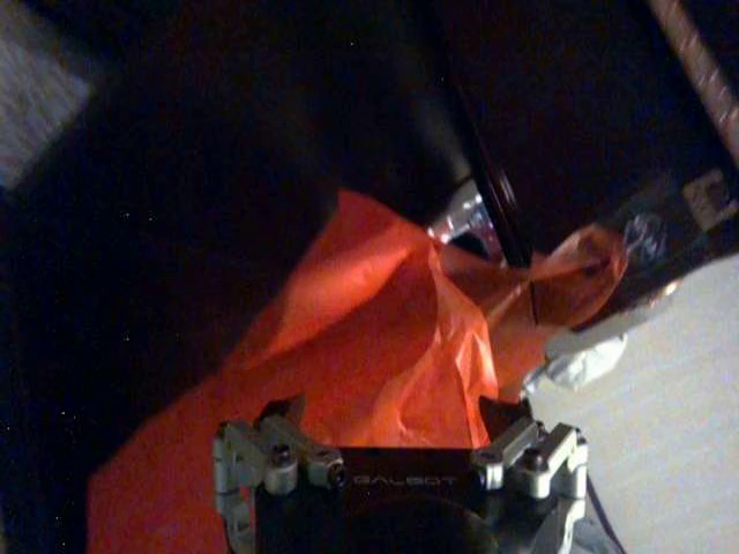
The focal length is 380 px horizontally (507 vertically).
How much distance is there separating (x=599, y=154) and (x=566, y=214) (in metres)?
0.04

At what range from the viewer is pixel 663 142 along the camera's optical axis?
0.28 metres

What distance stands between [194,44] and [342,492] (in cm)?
45.4

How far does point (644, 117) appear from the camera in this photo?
0.28 m

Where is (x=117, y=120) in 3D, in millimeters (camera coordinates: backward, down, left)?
(-480, -155, 329)

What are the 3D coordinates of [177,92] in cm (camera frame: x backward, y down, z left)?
(-44.8, -16.9, 23.5)

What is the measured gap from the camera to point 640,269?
0.27 m

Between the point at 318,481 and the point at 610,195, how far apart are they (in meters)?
0.28

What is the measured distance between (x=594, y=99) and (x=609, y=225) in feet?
0.26

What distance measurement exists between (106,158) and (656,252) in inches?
23.59

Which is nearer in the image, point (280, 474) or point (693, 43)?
point (280, 474)

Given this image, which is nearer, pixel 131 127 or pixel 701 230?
pixel 701 230

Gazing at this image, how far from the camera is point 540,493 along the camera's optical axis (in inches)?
4.92

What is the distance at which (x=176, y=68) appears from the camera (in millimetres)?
448

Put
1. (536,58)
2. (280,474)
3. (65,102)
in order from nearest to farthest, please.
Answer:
(280,474) < (536,58) < (65,102)

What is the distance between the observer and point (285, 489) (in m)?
0.12

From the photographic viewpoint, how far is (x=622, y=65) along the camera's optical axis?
29.0cm

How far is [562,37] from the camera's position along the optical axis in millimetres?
311

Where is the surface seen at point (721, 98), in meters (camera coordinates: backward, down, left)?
(-0.255, -0.093, -0.237)

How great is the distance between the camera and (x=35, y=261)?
0.51 m

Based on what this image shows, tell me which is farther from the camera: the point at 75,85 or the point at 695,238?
the point at 75,85

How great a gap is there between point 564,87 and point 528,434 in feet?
0.83

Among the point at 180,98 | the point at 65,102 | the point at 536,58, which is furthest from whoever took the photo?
the point at 65,102
